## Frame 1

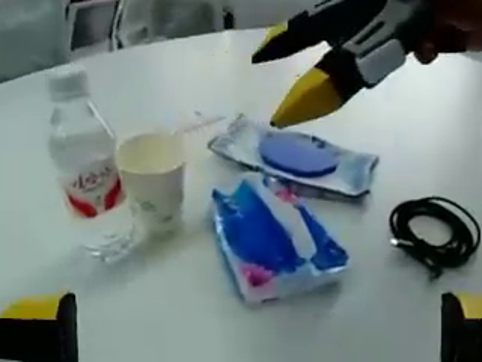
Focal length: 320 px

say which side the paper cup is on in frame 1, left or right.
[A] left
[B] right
A

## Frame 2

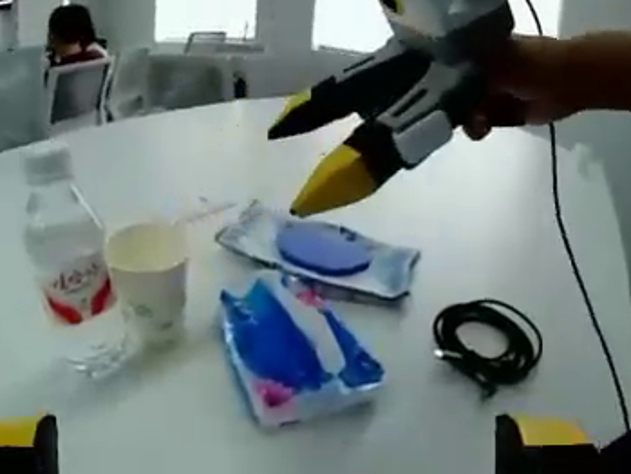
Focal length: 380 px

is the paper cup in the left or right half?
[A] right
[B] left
B

